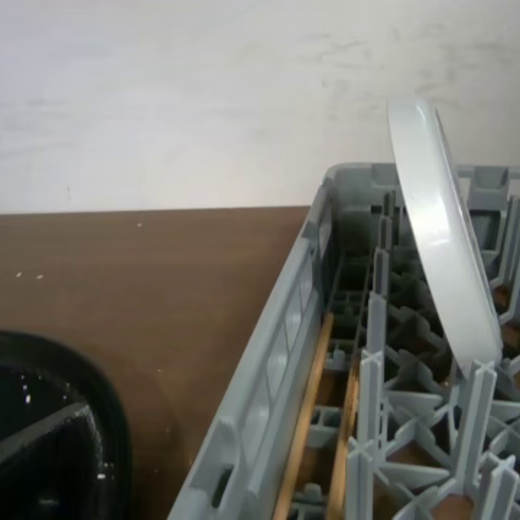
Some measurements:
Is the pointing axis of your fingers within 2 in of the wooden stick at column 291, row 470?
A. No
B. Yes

A

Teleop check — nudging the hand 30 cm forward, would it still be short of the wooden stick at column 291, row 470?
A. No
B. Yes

A

